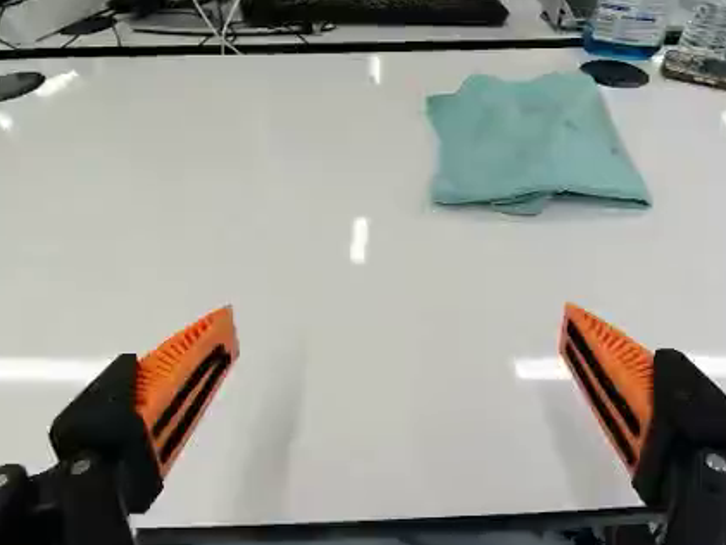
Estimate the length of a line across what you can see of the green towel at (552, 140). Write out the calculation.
Real span ≈ 18.5 cm
Edges: (436, 146), (619, 138)
Span in the image = √((619 - 436)² + (146 - 138)²) = 183 px
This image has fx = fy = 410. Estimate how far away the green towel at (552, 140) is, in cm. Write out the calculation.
Depth = focal length × real span / span in the image = 410 × 18.5 / 183 = 41.4 cm
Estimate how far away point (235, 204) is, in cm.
37.0
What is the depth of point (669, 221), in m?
0.352
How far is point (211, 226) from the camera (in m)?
0.348
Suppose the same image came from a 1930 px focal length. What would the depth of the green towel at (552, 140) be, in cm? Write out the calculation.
Depth = focal length × real span / span in the image = 1930 × 18.5 / 183 = 195.1 cm
